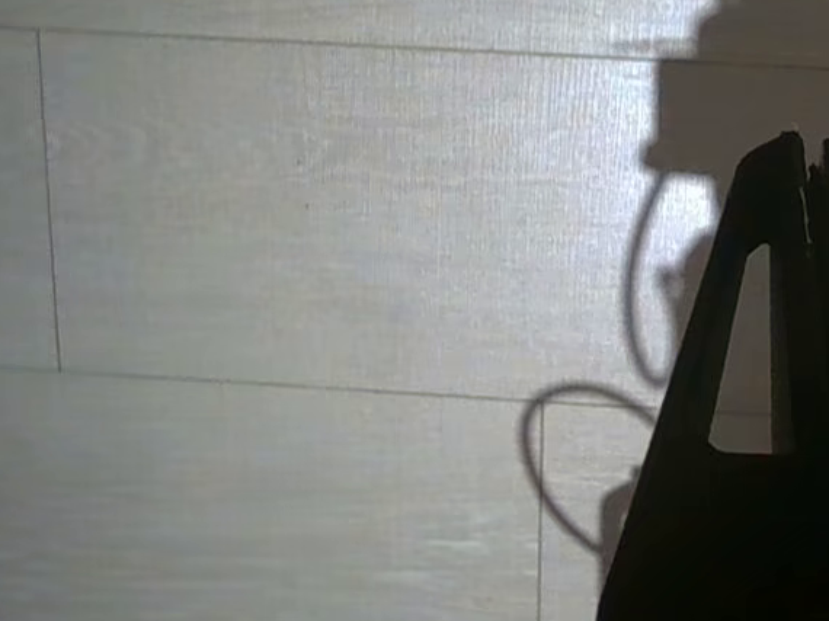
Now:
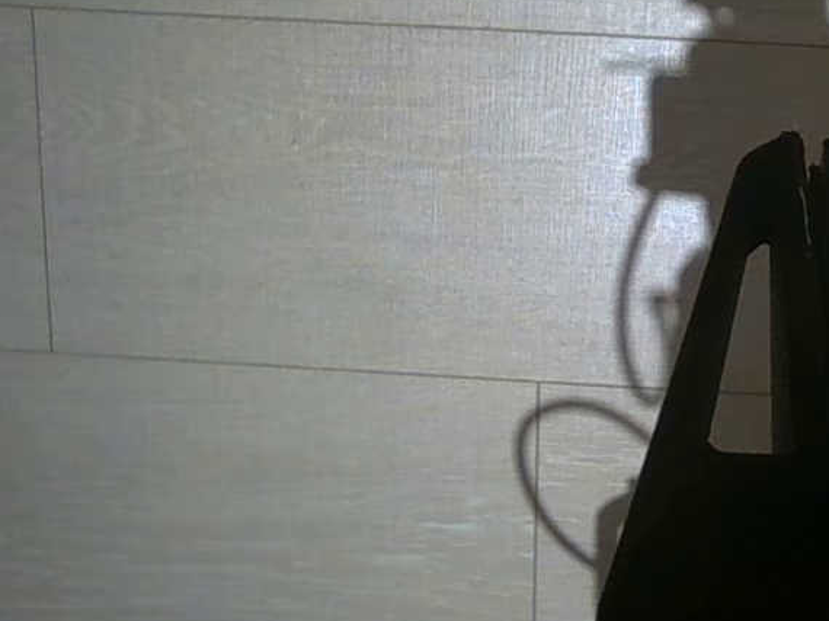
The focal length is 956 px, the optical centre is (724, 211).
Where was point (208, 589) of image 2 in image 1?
[214, 605]
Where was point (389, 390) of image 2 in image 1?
[392, 410]
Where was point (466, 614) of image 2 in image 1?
out of view
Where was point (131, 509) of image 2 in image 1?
[137, 526]
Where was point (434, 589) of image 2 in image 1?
[438, 606]
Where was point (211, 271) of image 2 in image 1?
[216, 291]
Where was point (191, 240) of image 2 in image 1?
[195, 261]
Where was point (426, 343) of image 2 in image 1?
[430, 364]
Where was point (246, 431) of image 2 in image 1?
[251, 449]
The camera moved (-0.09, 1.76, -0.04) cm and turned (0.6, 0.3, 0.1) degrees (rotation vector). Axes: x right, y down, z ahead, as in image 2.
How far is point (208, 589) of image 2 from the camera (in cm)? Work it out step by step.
Match in image 1: (214, 605)
Lens distortion: small
With the camera's turn undone = (214, 605) rotated by (-0.6, -0.3, -0.1) degrees = (206, 619)
Shift in y = 619 - 589 = 30 px
Pixels from centre = 619 - 211 = 408 px
Depth = (focal length · move down - pixels from centre · move ahead) / shift = (956 · 1.76 - 408 · (-0.04)) / 30 = (1682.56 - (-16.32)) / 30 = 1698.88 / 30 = 56.6 cm
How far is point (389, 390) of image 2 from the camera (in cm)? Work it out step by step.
Match in image 1: (392, 410)
Lens distortion: small
With the camera's turn undone = (392, 410) rotated by (-0.6, -0.3, -0.1) degrees = (386, 421)
Shift in y = 421 - 390 = 31 px
Pixels from centre = 421 - 211 = 210 px
Depth = (focal length · move down - pixels from centre · move ahead) / shift = (956 · 1.76 - 210 · (-0.04)) / 31 = (1682.56 - (-8.4)) / 31 = 1690.96 / 31 = 54.5 cm
